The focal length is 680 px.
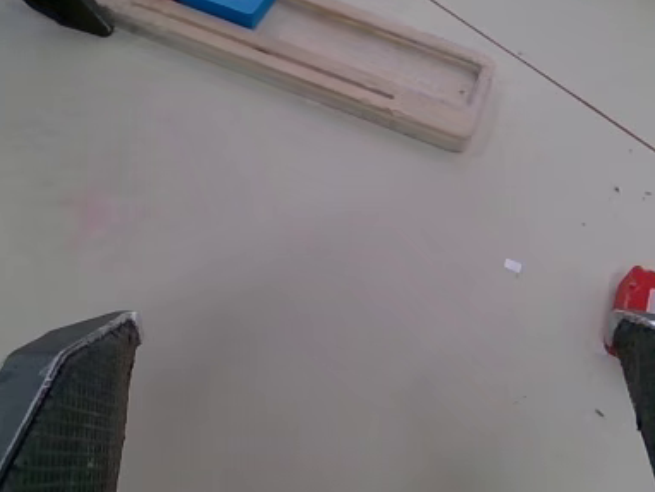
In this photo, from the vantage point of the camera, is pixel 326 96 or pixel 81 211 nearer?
pixel 81 211

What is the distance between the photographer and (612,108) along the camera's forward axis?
27.7 centimetres

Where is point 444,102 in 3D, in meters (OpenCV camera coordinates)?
(0.042, -0.052, 0.253)

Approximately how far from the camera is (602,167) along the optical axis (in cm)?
25.1

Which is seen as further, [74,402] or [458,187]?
[458,187]

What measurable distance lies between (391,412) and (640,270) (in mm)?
98

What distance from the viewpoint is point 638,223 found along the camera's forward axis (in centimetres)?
23.3

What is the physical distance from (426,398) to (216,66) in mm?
143

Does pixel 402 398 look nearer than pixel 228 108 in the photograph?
Yes

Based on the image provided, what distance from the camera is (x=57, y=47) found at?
0.232 meters

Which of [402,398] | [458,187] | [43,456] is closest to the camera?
[43,456]

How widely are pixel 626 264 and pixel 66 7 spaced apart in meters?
0.203

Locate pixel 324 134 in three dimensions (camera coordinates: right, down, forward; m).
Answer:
(-0.001, -0.037, 0.232)

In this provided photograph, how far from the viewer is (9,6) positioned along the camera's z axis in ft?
0.792

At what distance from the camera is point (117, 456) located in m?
0.088

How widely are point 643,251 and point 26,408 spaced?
0.205 meters

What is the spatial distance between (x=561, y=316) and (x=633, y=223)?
5.7 centimetres

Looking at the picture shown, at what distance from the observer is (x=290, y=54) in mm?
254

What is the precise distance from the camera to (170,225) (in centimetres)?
18.8

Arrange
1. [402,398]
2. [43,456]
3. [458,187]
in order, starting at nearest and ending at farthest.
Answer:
[43,456]
[402,398]
[458,187]

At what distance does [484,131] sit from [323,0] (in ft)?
0.279

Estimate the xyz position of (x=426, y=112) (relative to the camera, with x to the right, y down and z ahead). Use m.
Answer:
(0.034, -0.046, 0.245)

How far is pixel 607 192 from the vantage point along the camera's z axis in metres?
0.241
